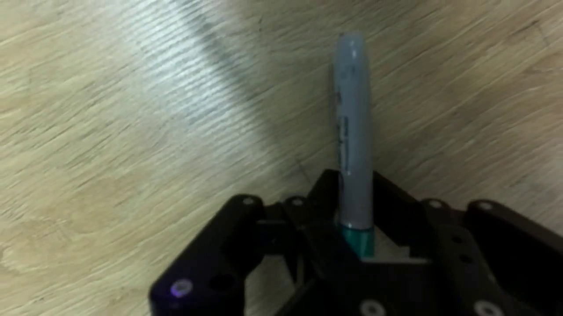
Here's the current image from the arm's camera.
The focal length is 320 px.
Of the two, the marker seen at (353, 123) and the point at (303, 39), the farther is the point at (303, 39).
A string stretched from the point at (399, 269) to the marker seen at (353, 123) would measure 7 cm.
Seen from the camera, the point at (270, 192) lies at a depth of 17 cm.
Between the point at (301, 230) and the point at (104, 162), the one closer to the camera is the point at (301, 230).
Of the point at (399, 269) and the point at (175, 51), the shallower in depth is the point at (399, 269).
